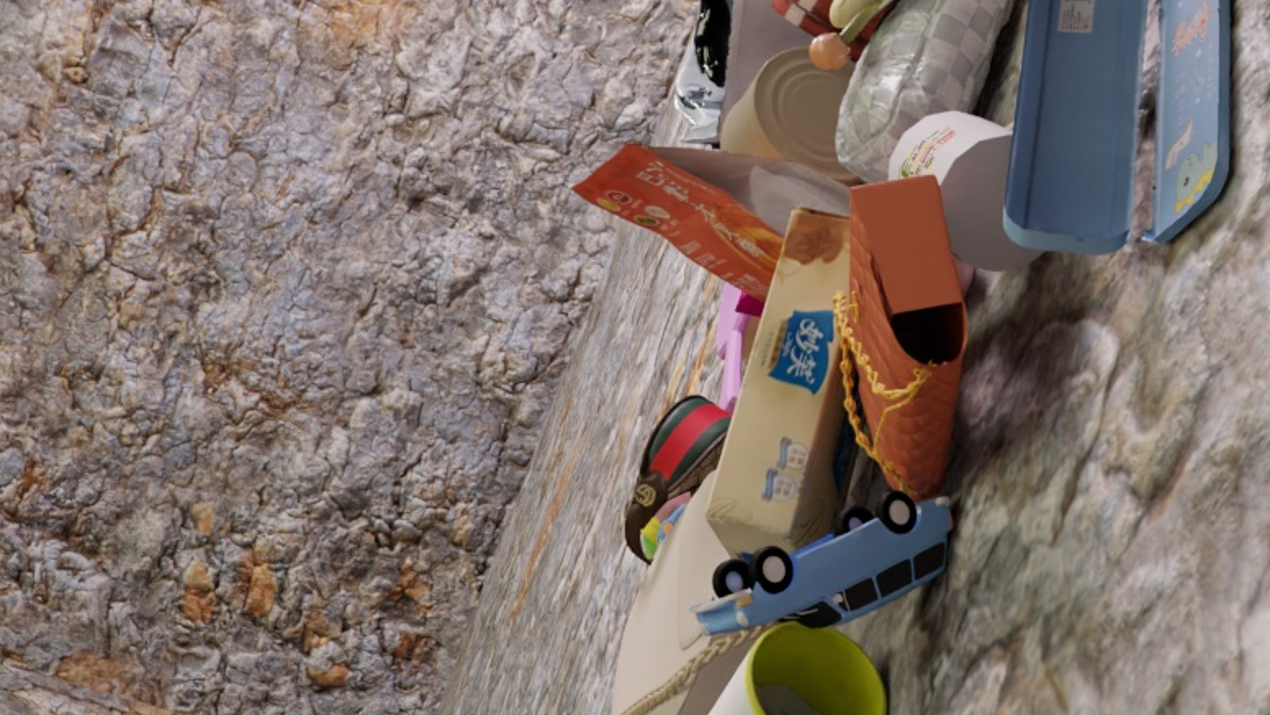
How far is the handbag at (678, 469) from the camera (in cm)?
122.0
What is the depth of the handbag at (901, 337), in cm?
80.1
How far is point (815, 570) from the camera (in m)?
0.768
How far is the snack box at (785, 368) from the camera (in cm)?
95.4
